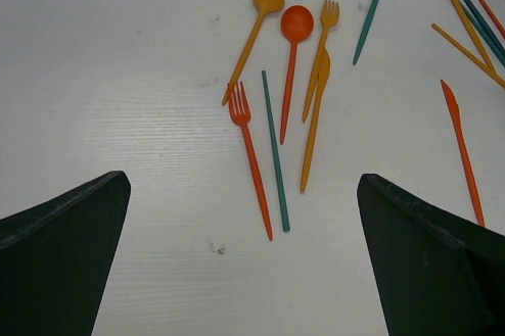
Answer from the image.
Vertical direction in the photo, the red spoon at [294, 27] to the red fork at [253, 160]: down.
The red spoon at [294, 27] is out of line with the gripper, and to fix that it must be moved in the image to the left.
